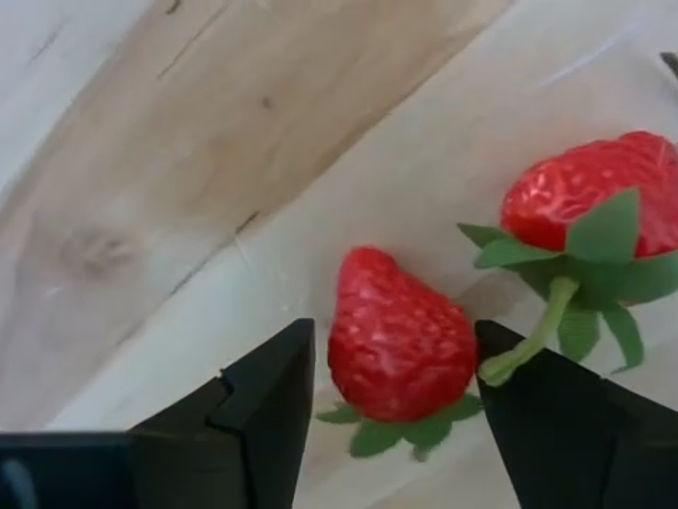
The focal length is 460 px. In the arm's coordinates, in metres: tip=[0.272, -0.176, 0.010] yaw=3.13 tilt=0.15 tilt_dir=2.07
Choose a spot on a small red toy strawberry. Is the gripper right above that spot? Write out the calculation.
Small red toy strawberry: pixel (396, 344)
Spot straight below the gripper: (396, 338)
Gap right in the image ≈ -0.003 m
Gap up in the image ≈ 0.013 m
Image right, in the arm's axes = (cos(yaw), sin(yaw)) = (cos(3.13), sin(3.13)) = (-1.000, 0.012)
Image up, in the arm's axes = (-sin(yaw), cos(yaw)) = (-0.012, -1.000)
Move = gap right × image right + gap up × image up = -0.003 × (-1.000, 0.012) + 0.013 × (-0.012, -1.000) = (0.003, -0.013) m
Goal = tip + move = (0.272, -0.176) + (0.003, -0.013) = (0.275, -0.189) m
Length of the move = √(0.003² + (-0.013)²) = 0.013 m
Lined up (within 0.02 m)? 0.013 < 0.02, so yes
